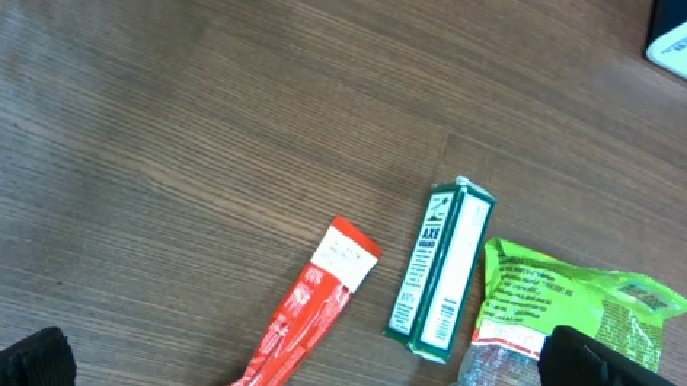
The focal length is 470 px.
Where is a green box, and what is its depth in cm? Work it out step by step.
Position in the image: (427, 315)
Opposite edges: (414, 353), (470, 183)
Size in the image = √((470 - 414)² + (353 - 183)²) = 179 px
Actual size ≈ 9.7 cm
Distance from the camera = focal length × actual size / size in the image = 470 × 9.7 / 179 = 25.5 cm
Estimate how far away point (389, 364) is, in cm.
27.6
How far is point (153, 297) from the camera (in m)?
0.246
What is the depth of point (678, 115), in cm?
35.9
